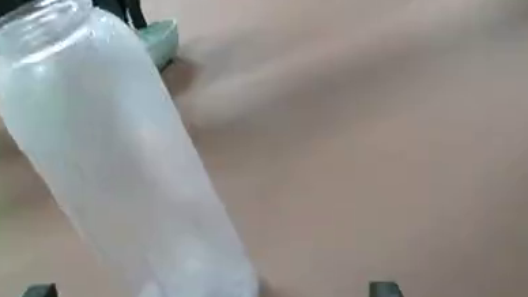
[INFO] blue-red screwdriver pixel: blue-red screwdriver not visible
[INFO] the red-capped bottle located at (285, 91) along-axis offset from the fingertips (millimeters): red-capped bottle not visible
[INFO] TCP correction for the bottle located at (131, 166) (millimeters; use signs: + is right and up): (-55, +4)
